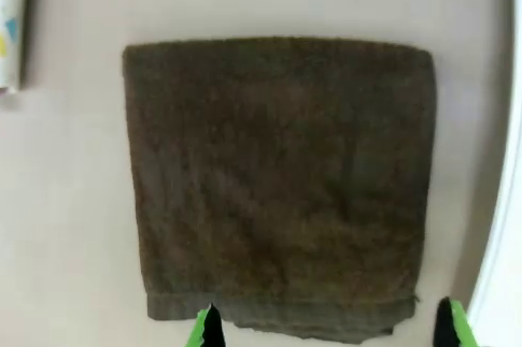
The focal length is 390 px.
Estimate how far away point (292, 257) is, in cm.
20.8
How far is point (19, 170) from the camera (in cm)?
24.3
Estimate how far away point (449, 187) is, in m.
0.189
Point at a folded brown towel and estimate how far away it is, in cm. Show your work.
Location: (278, 178)
Edges: (134, 182), (427, 194)
Size in pixels = sqrt((427 - 134)**2 + (194 - 182)**2) = 293 px
Real size ~ 16.2 cm
Distance from the camera = focal length * real size / size in pixels = 390 * 16.2 / 293 = 21.6 cm
